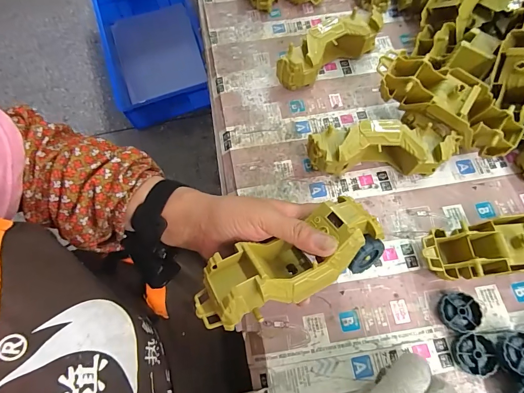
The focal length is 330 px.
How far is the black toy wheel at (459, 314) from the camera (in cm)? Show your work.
Edges: (436, 312), (482, 312)
Real size ≈ 4.7 cm
Size in pixels = 482 − 436 = 46 px
Depth = focal length × real size / size in pixels = 330 × 4.7 / 46 = 33.7 cm
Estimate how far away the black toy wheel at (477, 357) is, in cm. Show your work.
Edges: (452, 355), (497, 355)
Real size ≈ 4.5 cm
Size in pixels = 497 − 452 = 45 px
Depth = focal length × real size / size in pixels = 330 × 4.5 / 45 = 33.0 cm
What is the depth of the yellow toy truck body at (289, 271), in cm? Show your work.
Edges: (195, 309), (378, 221)
Real size ≈ 17.8 cm
Size in pixels = √((378 − 195)² + (309 − 221)²) = 203 px
Depth = focal length × real size / size in pixels = 330 × 17.8 / 203 = 28.9 cm
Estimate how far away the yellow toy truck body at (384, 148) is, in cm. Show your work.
Edges: (306, 149), (459, 147)
Real size ≈ 18.2 cm
Size in pixels = √((459 − 306)² + (149 − 147)²) = 153 px
Depth = focal length × real size / size in pixels = 330 × 18.2 / 153 = 39.3 cm
